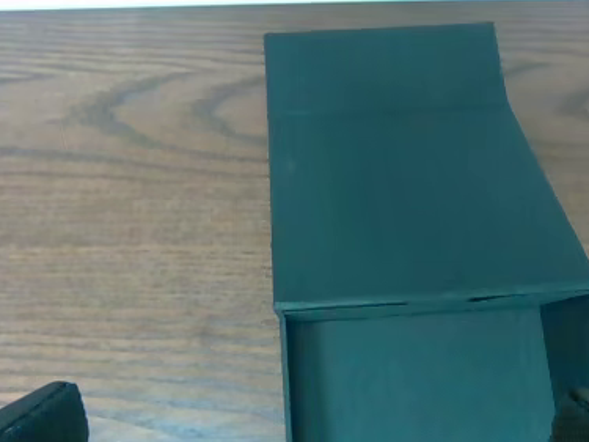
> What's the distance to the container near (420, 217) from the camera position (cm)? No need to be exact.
About 34 cm from the camera.
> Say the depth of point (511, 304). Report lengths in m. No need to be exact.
0.35 m or so.
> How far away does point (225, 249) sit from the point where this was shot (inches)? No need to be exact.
Maybe 16 in.
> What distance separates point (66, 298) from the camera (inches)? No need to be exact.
Around 15 in.
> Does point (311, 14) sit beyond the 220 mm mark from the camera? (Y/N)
Y
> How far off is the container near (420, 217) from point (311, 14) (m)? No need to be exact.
About 0.22 m.
